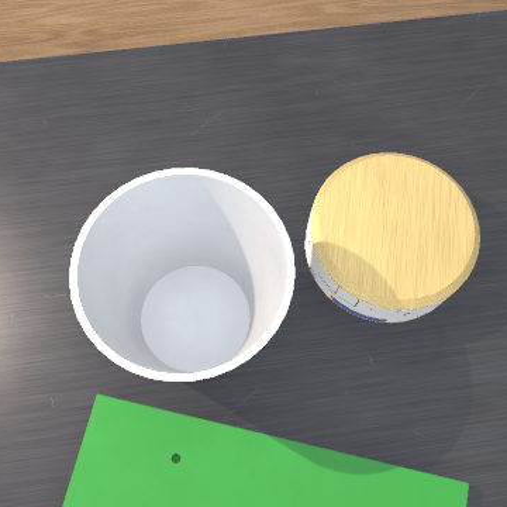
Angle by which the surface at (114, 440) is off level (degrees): 0
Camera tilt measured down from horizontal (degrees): 70
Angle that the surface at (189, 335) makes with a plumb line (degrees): 90
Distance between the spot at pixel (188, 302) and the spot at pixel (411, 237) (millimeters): 118
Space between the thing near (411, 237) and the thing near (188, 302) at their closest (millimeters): 29
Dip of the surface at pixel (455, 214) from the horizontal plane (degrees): 0
